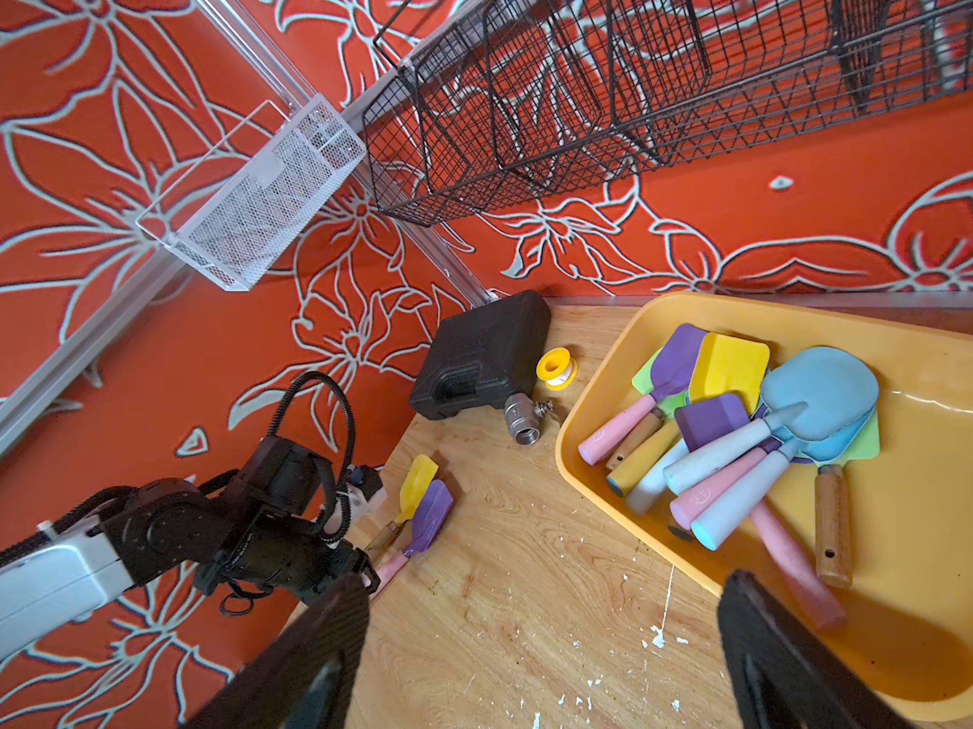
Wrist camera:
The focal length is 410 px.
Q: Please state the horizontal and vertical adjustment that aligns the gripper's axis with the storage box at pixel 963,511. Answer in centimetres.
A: Go 30.9 cm right and 14.3 cm down.
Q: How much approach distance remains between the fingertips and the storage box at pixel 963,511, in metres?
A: Close to 0.167 m.
